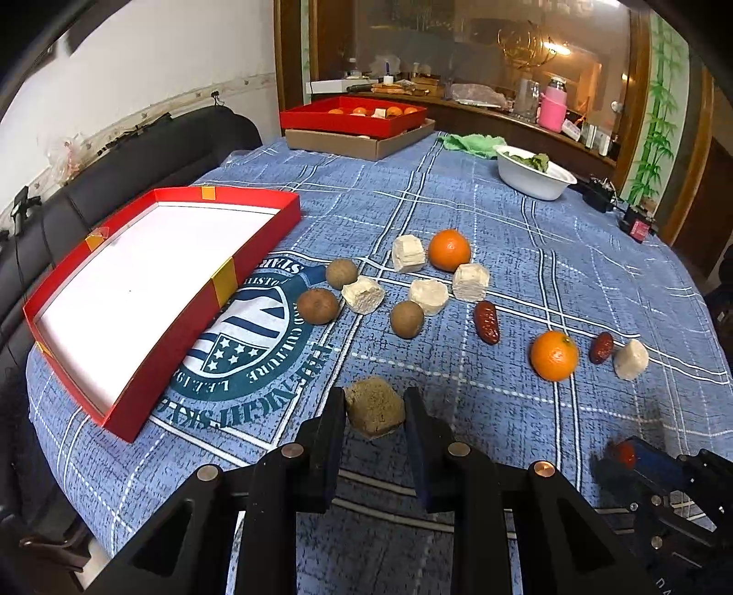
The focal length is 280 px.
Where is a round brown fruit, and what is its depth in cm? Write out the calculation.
Pixel: (406, 316)
Edges: (407, 300), (407, 338)
Size in pixels = 338 - 300 = 38 px
True size ≈ 2.3 cm
Distance from the camera = focal length · true size / size in pixels = 280 · 2.3 / 38 = 16.9 cm
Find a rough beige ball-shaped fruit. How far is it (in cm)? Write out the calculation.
Pixel: (316, 304)
Edges: (300, 314), (335, 297)
Size in pixels = √((335 - 300)² + (314 - 297)²) = 39 px
True size ≈ 2.4 cm
Distance from the camera = focal length · true size / size in pixels = 280 · 2.4 / 39 = 17.2 cm
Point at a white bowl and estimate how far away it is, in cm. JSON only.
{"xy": [545, 186], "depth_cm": 32.2}
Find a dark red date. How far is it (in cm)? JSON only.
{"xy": [484, 312], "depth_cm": 17.6}
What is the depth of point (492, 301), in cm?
20.1
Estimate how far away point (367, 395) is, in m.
0.117
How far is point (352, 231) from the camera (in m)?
0.258
